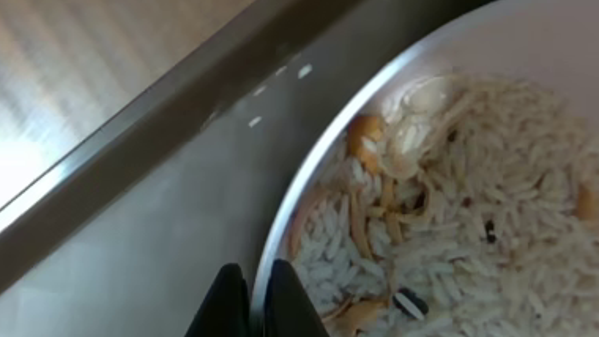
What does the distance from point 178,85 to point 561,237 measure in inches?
3.69

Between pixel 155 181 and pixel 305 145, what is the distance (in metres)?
0.038

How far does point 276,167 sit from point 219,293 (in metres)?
0.051

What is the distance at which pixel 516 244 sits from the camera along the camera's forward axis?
119mm

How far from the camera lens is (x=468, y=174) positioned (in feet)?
0.380

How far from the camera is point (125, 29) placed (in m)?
0.120

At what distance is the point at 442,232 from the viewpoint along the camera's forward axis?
117 millimetres

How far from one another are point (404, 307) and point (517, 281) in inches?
1.00

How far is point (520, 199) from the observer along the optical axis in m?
0.117

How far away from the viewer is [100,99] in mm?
122

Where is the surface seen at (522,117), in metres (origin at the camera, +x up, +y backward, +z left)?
(0.011, -0.114, -0.047)

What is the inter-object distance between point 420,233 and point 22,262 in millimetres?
95

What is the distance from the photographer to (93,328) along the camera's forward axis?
0.129 m

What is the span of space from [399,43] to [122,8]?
2.72 inches

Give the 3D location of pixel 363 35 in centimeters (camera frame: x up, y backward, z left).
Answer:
(3.3, -12.5, -1.5)

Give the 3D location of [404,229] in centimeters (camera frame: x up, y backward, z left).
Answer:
(-1.3, -11.6, -2.2)

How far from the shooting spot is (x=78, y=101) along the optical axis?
0.121 metres

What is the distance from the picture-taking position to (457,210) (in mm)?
117
